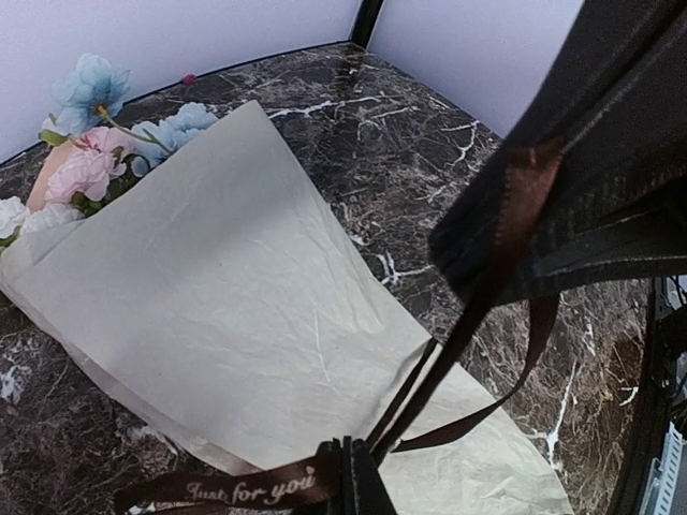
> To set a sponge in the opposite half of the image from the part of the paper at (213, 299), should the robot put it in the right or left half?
Right.
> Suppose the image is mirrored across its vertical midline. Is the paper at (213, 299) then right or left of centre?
Right.
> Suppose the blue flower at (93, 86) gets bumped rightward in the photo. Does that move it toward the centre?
Yes.
